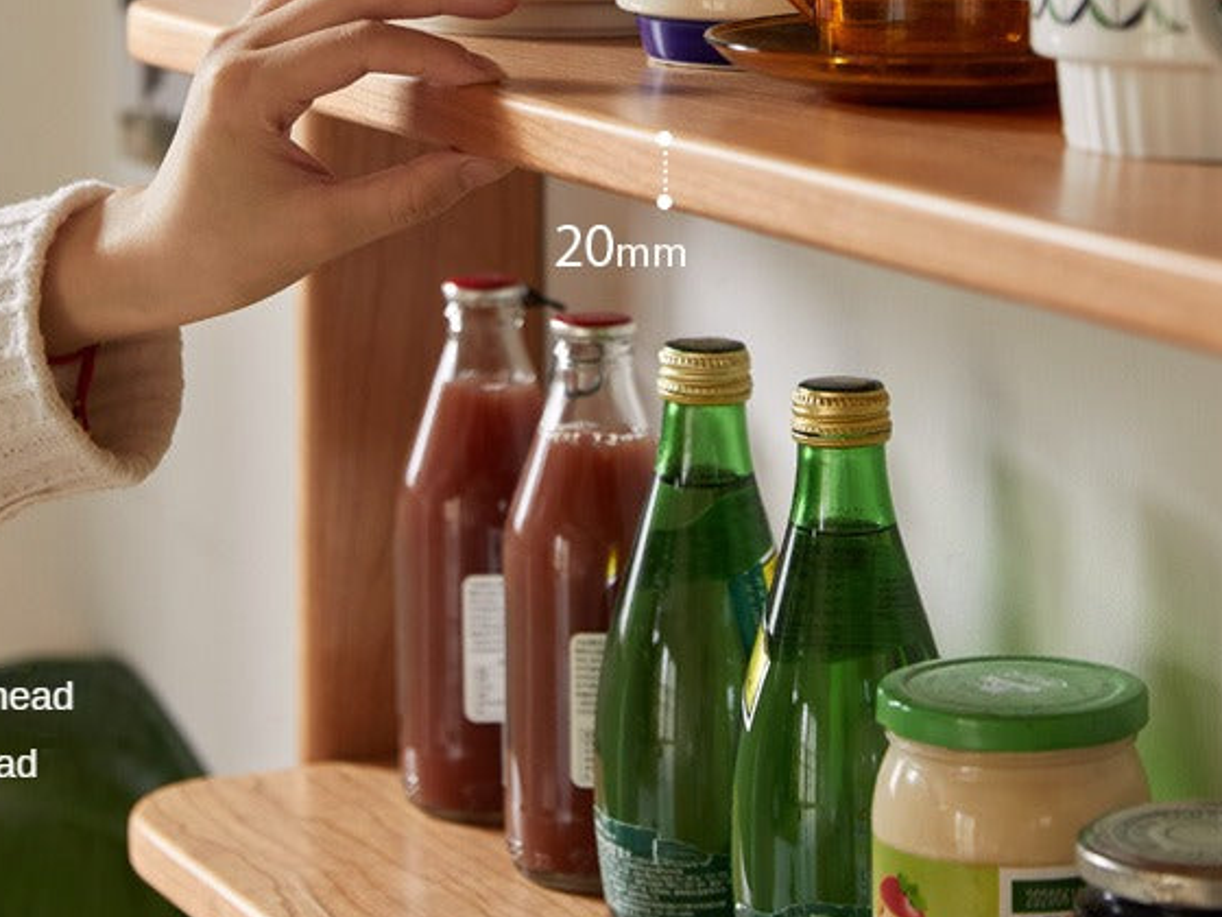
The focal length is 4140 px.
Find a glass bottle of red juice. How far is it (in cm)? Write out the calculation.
Position in the image: (570, 590)
Endpoints: (540, 883), (596, 315)
Size in pixels = √((596 - 540)² + (883 - 315)²) = 571 px
True size ≈ 21.1 cm
Depth = focal length × true size / size in pixels = 4140 × 21.1 / 571 = 153.0 cm
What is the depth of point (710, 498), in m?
1.463
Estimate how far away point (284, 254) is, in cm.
148.8
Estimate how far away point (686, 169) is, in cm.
125.1
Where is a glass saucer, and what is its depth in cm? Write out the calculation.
Position in the image: (882, 70)
Endpoints: (708, 36), (1052, 92)
Size in pixels = √((1052 - 708)² + (92 - 36)²) = 349 px
True size ≈ 10.9 cm
Depth = focal length × true size / size in pixels = 4140 × 10.9 / 349 = 129.3 cm
